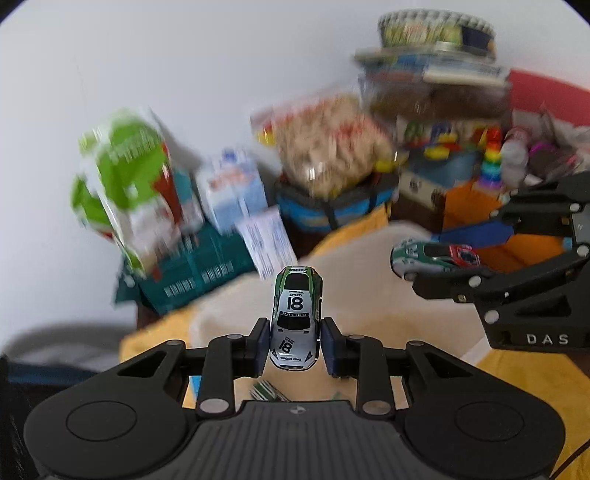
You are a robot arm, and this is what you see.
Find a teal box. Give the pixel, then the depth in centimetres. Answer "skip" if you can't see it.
(192, 270), 44.6 cm
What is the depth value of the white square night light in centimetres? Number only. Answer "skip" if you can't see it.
skip
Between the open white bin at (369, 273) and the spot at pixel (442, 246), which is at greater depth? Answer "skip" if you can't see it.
open white bin at (369, 273)
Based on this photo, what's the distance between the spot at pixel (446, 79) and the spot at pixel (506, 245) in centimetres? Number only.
29.5
